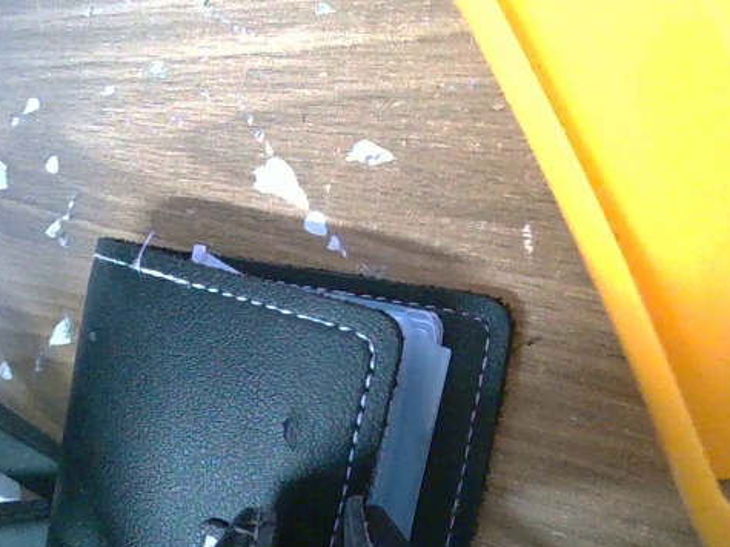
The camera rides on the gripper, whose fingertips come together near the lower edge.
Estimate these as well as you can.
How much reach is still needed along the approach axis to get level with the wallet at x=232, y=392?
Roughly 1.4 cm.
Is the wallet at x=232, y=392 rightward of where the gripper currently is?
No.
